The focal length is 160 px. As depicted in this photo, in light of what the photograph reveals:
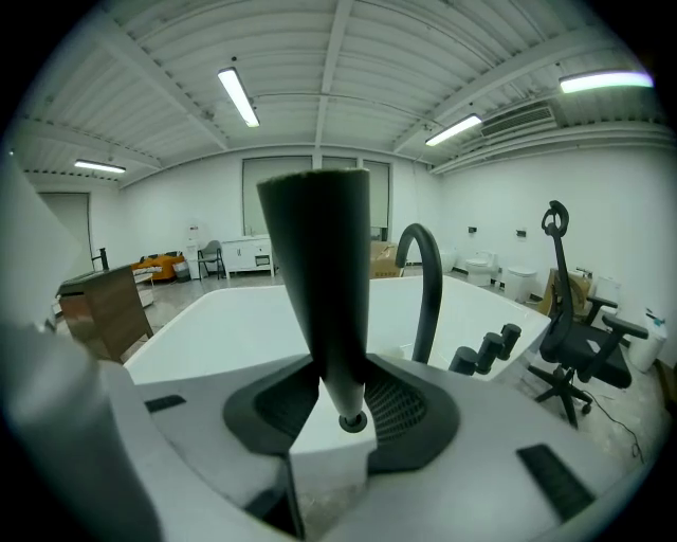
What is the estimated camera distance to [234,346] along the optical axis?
2.245 ft

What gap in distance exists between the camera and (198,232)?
2.686 m

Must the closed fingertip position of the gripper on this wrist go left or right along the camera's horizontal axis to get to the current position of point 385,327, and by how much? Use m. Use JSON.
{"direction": "right", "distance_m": 0.269}

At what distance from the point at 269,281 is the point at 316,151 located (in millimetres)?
2810

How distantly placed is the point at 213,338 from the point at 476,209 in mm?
4387

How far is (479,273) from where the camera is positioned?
2.398 metres

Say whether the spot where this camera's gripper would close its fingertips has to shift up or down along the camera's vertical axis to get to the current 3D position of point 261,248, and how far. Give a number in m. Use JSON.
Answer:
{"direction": "up", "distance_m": 0.514}

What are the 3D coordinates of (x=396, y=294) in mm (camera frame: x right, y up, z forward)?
(320, -125, 890)

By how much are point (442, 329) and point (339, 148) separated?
3.815 meters

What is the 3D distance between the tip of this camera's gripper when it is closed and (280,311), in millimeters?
758

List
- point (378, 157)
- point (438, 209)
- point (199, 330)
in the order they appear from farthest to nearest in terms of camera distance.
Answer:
point (438, 209), point (378, 157), point (199, 330)

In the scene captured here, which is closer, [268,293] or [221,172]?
[268,293]

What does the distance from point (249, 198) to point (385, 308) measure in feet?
11.360

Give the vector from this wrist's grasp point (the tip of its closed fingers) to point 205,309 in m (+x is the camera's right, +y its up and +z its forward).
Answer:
(-0.623, -0.117, 0.500)

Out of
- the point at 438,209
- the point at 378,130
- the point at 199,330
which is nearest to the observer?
the point at 199,330

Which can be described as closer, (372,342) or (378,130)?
(372,342)

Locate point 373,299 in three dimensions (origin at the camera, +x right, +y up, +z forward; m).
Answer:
(0.184, -0.143, 0.865)

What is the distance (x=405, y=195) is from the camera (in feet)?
11.498

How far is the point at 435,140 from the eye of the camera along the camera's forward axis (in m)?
2.093

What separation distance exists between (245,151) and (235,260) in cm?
231.3

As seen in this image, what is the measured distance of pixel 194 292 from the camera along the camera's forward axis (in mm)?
1986

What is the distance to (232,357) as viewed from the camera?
660mm

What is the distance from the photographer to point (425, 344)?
0.602ft

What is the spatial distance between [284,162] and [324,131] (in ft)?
3.394

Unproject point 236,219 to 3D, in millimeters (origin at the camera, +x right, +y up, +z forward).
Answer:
(-2170, 1117, 2894)

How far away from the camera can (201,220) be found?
2.696 meters

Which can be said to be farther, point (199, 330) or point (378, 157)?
point (378, 157)
